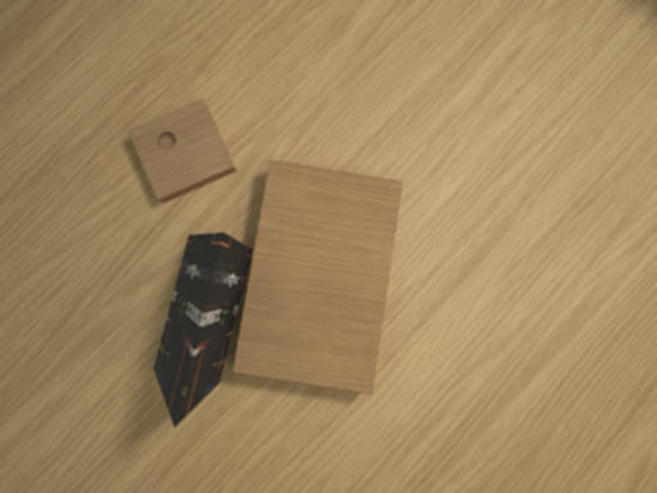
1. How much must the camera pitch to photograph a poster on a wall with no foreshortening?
84°
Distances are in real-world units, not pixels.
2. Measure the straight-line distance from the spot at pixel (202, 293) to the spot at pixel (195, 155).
16.5 centimeters
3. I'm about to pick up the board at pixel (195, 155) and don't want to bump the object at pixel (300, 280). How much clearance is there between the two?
3.5 centimeters
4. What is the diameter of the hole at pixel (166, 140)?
1.9 centimeters
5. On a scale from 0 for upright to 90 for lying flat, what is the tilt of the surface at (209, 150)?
90°
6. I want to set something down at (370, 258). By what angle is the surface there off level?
0°
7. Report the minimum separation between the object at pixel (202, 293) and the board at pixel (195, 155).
3.9 centimeters
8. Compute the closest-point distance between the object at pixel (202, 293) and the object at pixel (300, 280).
0.6 centimeters
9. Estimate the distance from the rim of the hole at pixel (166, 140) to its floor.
0.8 centimeters
